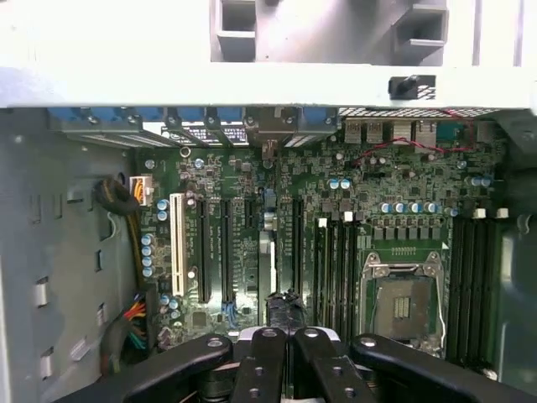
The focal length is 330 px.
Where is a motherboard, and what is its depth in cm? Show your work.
Position in the image: (340, 220)
Endpoints: (142, 231), (452, 238)
Span in pixels = √((452 − 142)² + (238 − 231)²) = 310 px
True span ≈ 27.3 cm
Distance = focal length × true span ÷ span in pixels = 330 × 27.3 ÷ 310 = 29.1 cm
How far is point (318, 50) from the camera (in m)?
0.289
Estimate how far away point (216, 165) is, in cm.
28.1
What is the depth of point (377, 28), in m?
0.289
